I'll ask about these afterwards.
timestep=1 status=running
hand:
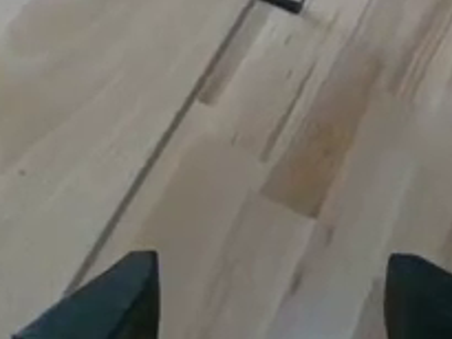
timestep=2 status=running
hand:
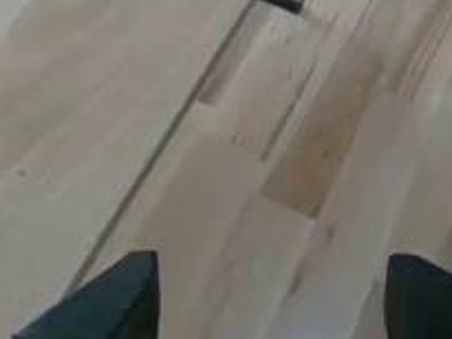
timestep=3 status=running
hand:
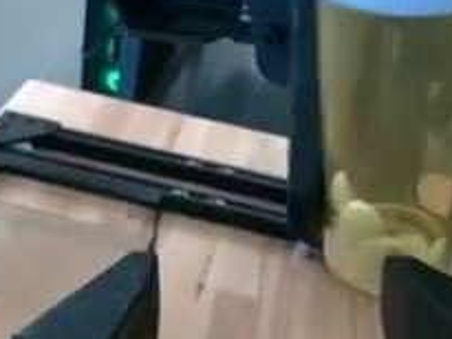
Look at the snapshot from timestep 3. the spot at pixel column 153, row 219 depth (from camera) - 26.8 inches.
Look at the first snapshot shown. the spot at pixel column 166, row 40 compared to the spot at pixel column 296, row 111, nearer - The spot at pixel column 166, row 40.
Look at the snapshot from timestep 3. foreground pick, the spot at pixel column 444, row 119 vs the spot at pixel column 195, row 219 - The spot at pixel column 444, row 119.
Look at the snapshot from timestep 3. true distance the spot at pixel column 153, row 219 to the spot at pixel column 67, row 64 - 85.7 inches.
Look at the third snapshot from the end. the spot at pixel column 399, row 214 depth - 17.6 inches.
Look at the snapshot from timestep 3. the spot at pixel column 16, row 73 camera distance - 103.7 inches.
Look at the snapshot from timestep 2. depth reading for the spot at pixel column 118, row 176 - 10.4 inches.
